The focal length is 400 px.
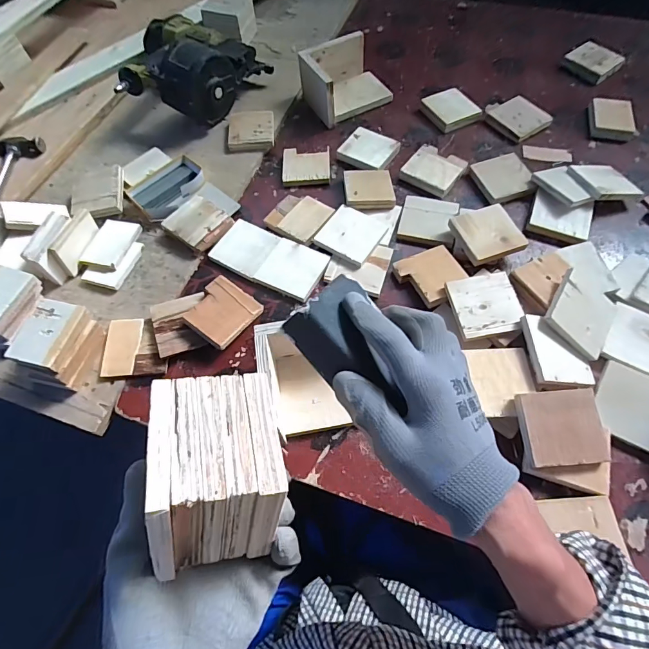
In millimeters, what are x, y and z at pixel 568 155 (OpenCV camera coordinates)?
(439, -305, 713)

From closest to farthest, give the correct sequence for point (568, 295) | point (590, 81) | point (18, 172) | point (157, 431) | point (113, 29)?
point (157, 431), point (568, 295), point (18, 172), point (590, 81), point (113, 29)

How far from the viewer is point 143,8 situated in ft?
3.245

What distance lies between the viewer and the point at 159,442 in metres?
0.228

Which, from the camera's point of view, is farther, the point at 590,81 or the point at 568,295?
the point at 590,81

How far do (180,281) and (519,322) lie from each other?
1.646ft

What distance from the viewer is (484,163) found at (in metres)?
0.690

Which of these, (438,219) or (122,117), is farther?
(122,117)

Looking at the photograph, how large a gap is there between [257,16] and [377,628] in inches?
46.63

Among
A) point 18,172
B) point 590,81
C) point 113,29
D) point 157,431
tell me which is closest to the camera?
point 157,431

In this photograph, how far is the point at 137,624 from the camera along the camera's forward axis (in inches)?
8.88

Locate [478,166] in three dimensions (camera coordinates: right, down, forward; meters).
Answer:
(0.268, -0.276, 0.691)

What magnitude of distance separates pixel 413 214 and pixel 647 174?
42.3 centimetres

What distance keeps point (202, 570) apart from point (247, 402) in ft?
0.389

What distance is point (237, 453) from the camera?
231 millimetres

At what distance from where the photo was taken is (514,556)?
23.9 centimetres

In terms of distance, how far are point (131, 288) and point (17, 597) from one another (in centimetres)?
90.5

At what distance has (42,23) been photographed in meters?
0.843

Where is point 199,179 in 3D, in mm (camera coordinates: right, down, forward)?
(-222, -257, 702)

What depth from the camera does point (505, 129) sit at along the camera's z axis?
0.737 m

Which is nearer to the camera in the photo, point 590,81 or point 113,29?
point 590,81

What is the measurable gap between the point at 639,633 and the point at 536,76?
93.7cm

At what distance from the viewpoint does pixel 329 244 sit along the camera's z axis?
625 mm
